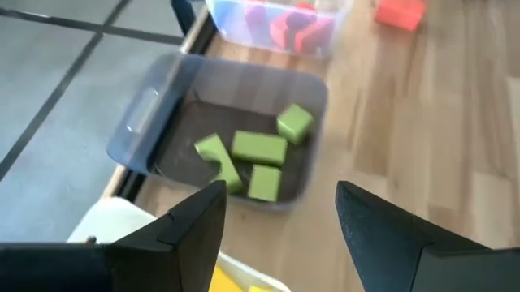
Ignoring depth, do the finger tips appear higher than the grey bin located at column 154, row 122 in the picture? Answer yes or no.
no
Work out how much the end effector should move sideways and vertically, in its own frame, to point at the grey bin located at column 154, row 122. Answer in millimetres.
140 left, then 23 down
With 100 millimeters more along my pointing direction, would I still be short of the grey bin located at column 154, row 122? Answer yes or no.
yes
